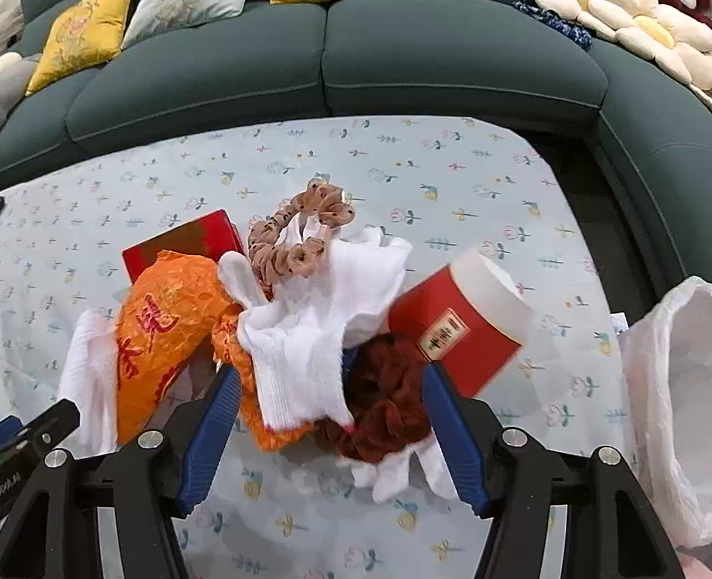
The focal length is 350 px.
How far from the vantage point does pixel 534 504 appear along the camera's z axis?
0.189 feet

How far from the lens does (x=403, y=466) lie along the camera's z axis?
0.606 ft

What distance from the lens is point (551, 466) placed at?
0.07 metres

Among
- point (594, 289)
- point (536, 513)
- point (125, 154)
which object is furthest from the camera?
point (125, 154)

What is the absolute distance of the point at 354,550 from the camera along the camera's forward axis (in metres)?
0.17

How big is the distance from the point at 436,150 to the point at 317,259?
213 mm

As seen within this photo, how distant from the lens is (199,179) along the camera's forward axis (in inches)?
12.66

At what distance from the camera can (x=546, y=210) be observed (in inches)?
11.29

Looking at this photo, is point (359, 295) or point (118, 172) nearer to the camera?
point (359, 295)

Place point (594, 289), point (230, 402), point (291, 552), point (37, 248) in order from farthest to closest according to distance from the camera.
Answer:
1. point (37, 248)
2. point (594, 289)
3. point (291, 552)
4. point (230, 402)

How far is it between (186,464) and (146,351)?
147mm

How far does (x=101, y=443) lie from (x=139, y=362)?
0.07 metres

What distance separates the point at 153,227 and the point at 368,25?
0.67 metres

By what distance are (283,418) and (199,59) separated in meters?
0.79

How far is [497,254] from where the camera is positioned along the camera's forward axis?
265mm

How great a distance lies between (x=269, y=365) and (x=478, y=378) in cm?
10.8

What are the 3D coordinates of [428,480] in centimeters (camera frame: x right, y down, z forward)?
(4.5, 11.4, 18.3)

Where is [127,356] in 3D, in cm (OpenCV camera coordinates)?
(-14.6, 4.4, 18.7)

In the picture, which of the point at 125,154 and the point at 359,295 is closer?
the point at 359,295

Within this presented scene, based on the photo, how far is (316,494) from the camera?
18.7cm

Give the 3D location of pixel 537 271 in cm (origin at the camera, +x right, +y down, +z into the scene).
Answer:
(14.7, -1.4, 25.6)

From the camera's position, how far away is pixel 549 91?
2.015 ft

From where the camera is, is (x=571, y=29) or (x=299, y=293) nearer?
(x=299, y=293)
